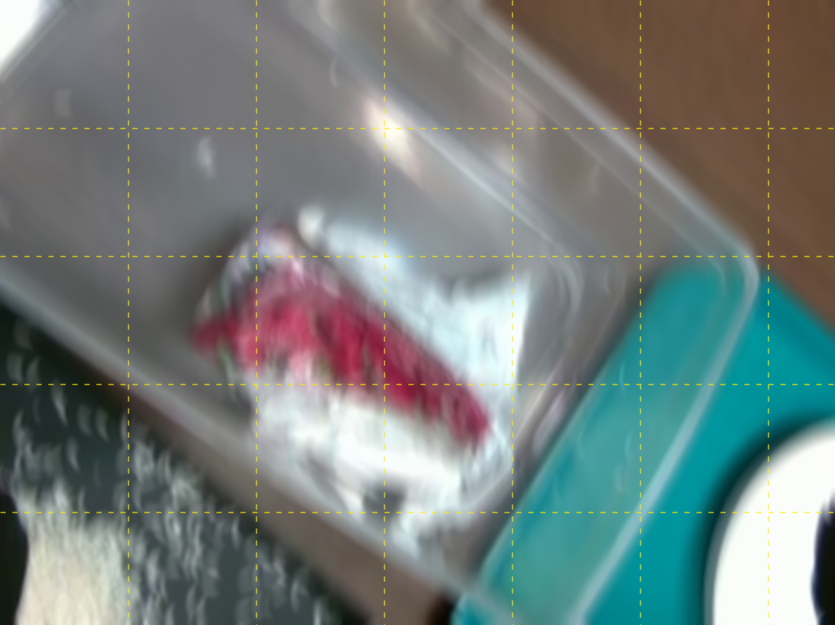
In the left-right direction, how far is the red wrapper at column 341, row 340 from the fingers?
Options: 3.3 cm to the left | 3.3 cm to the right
3.3 cm to the left
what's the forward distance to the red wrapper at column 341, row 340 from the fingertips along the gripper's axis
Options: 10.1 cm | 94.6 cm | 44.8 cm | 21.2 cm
21.2 cm
